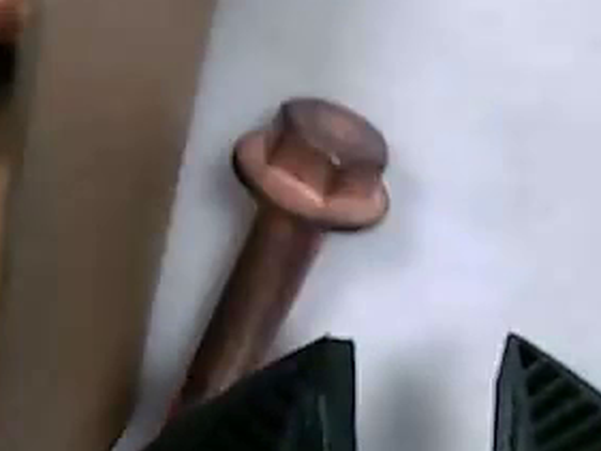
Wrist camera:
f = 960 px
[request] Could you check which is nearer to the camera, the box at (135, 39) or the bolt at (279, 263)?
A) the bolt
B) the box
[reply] B) the box
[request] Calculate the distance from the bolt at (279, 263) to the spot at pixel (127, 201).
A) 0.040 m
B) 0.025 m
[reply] B) 0.025 m
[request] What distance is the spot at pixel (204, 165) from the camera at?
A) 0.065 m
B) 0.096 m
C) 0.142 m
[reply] C) 0.142 m
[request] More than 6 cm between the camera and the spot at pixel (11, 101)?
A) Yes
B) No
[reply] A) Yes
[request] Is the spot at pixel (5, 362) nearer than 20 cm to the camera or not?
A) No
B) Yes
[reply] B) Yes
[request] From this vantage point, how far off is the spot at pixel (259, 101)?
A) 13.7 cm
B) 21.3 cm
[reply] A) 13.7 cm
